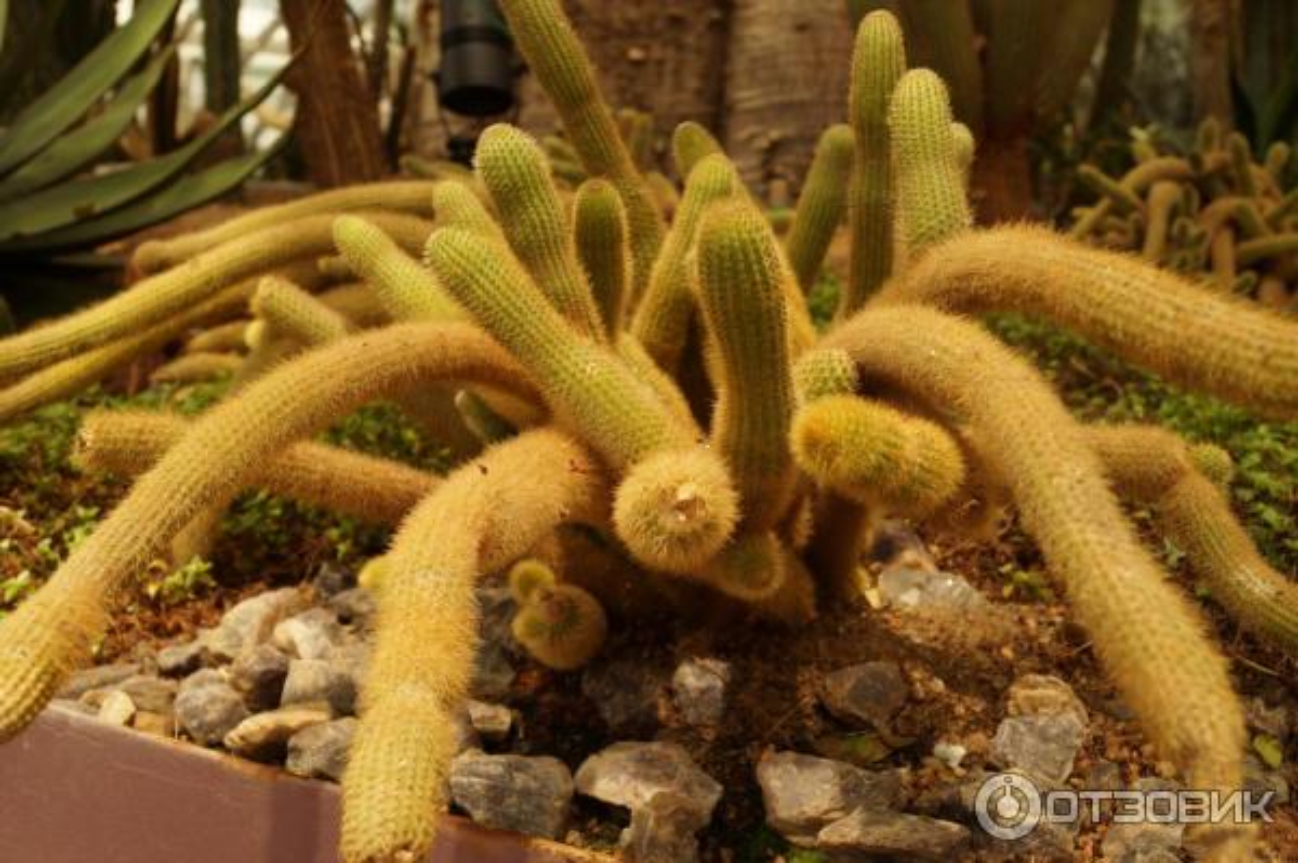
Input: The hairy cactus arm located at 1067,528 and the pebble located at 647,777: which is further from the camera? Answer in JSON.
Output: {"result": "pebble"}
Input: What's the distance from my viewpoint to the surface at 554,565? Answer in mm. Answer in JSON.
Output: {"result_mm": 1019}
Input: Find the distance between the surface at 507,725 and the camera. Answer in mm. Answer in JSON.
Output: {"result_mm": 984}
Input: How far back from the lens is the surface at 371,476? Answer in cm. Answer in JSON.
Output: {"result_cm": 104.1}
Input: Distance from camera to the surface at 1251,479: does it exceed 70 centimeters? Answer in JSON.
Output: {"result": true}
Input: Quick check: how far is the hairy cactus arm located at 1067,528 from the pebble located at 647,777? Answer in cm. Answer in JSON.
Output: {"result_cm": 25.9}
